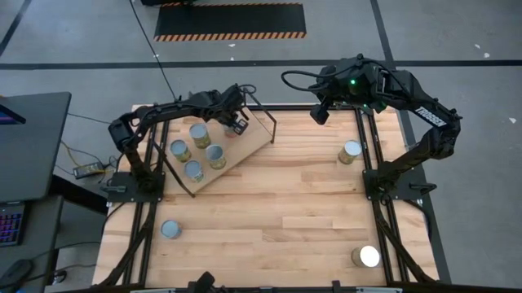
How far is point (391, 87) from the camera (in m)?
0.55
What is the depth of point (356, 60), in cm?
54.8
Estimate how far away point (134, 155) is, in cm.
78.4
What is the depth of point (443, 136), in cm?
63.6
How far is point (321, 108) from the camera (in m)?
0.65
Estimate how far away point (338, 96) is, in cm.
64.3
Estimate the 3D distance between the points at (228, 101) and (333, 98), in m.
0.35
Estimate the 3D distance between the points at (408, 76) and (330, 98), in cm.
18.0
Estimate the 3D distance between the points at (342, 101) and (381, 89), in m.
0.11
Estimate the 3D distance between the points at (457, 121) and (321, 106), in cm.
31.7
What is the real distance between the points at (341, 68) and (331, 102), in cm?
14.1
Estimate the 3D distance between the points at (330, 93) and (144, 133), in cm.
50.2
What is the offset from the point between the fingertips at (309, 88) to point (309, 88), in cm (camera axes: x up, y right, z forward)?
-0.2, -0.2, -1.0
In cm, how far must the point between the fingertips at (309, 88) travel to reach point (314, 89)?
3.3
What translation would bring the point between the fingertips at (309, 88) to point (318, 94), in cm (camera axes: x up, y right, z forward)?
-3.3, 1.0, -7.0
